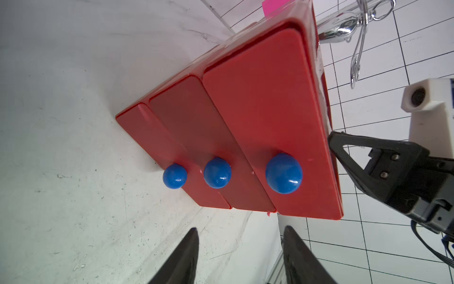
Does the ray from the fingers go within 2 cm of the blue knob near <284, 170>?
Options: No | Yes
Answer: No
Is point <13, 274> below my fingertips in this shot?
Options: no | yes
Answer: yes
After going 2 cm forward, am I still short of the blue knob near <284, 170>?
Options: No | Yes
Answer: Yes
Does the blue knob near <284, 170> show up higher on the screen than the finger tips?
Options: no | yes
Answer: yes
